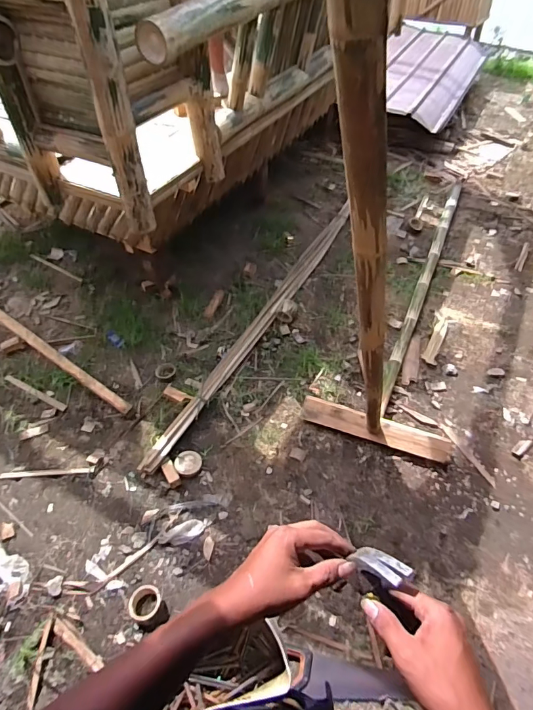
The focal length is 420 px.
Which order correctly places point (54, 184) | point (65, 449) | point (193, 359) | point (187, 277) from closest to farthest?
point (54, 184) → point (65, 449) → point (193, 359) → point (187, 277)

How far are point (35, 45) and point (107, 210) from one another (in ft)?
2.87

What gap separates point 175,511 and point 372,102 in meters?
1.49

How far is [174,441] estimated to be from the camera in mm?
1734

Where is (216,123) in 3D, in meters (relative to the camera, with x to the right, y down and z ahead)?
(-0.200, -0.920, 1.689)

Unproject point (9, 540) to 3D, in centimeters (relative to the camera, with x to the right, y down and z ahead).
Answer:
(-96.5, 69.6, 159.5)

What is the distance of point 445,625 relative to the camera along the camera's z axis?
37.6cm

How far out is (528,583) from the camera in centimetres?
137.7

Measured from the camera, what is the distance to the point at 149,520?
62.96 inches

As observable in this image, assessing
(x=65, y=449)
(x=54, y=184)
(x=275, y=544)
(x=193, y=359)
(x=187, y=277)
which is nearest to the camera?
(x=275, y=544)

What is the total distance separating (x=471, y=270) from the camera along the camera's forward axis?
2.62 meters

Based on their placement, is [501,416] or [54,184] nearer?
[54,184]

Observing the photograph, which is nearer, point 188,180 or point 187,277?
point 188,180

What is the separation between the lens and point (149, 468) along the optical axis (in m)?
1.69

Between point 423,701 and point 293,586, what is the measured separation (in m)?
0.13

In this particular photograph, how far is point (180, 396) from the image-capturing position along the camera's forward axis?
195.4cm

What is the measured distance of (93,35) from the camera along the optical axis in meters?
1.09

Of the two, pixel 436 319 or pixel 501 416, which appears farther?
pixel 436 319

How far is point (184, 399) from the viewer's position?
76.16 inches

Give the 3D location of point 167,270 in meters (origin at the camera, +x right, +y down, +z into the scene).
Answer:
(-0.562, -0.480, 2.416)

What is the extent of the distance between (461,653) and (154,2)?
1.68 m

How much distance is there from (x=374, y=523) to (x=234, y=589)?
1282 millimetres

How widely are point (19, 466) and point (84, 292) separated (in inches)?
40.72
